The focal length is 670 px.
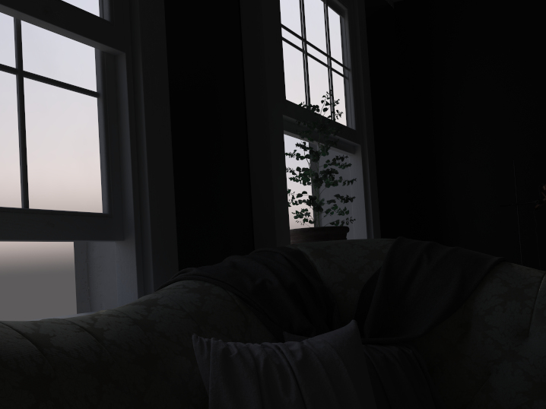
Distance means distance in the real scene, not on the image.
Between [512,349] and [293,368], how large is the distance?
2.92 ft

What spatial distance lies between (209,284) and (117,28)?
1097mm

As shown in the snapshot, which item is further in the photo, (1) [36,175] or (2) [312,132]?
(2) [312,132]

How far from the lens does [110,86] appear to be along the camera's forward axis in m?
2.56

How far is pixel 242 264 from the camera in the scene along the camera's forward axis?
88.8 inches

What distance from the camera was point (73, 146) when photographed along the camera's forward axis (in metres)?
2.37

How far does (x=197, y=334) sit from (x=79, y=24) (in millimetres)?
1210

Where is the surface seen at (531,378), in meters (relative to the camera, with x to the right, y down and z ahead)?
(0.81, 0.55, 2.15)

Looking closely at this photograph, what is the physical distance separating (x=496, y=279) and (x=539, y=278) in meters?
0.14

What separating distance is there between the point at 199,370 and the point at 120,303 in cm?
87

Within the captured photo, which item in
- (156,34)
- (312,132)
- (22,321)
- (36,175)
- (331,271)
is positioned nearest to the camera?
(22,321)

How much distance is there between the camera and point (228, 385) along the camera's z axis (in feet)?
5.29

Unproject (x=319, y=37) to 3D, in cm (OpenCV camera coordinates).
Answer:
(30, -111, 456)

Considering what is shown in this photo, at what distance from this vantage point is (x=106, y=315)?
1.72 meters

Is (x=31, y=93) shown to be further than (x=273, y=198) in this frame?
No

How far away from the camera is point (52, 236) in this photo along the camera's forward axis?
2.20 metres

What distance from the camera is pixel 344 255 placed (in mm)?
2402

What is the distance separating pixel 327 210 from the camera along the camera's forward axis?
159 inches

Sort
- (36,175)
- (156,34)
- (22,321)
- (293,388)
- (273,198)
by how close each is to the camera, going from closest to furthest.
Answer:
(22,321) → (293,388) → (36,175) → (156,34) → (273,198)

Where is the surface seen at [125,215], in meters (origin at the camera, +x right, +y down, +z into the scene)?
(-0.56, 0.04, 2.54)

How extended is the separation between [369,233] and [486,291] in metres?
2.76

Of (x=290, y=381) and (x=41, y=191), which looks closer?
(x=290, y=381)

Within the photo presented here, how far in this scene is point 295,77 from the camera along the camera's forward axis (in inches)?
163
